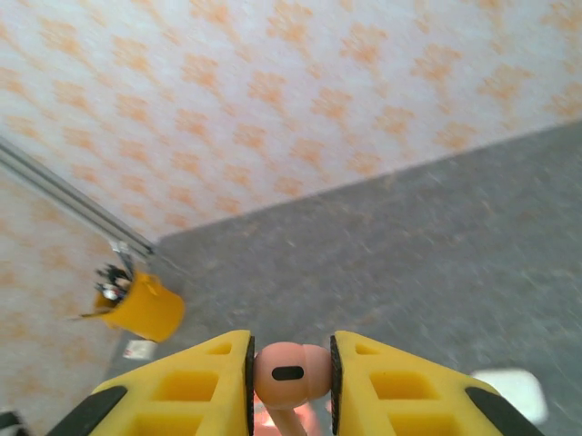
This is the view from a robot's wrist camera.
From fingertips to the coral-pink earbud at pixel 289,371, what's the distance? roughly 1.0 centimetres
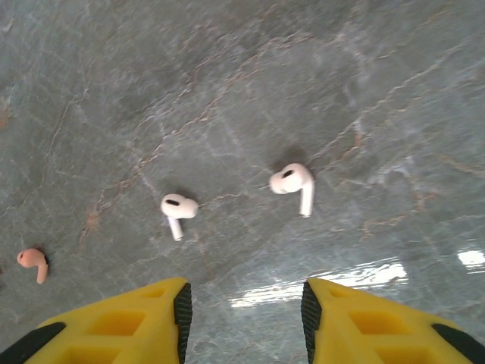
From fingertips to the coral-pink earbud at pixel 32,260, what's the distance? roughly 22.8 centimetres
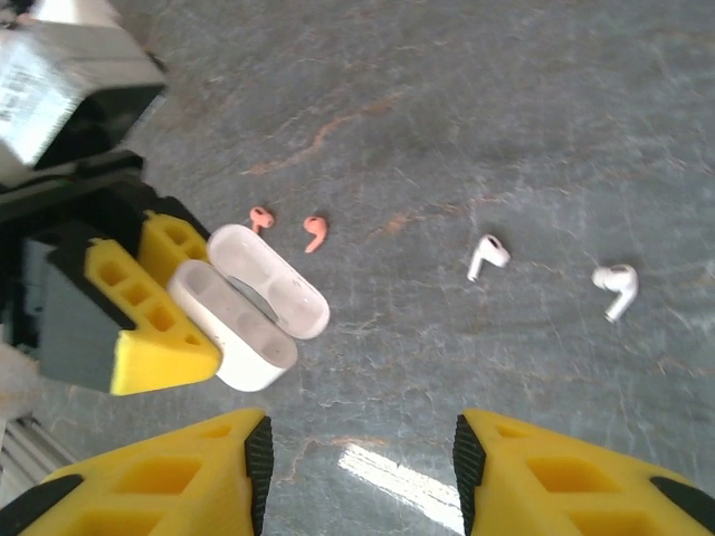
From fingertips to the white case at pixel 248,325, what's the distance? roughly 9.3 centimetres
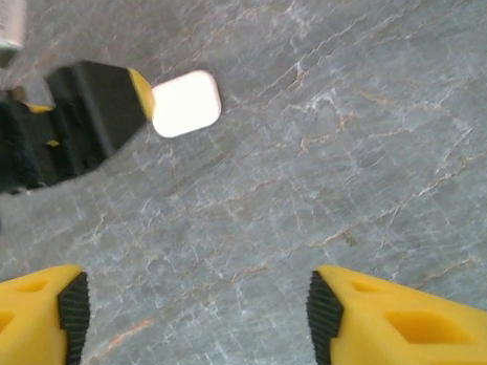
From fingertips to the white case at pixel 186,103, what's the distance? roughly 23.2 centimetres
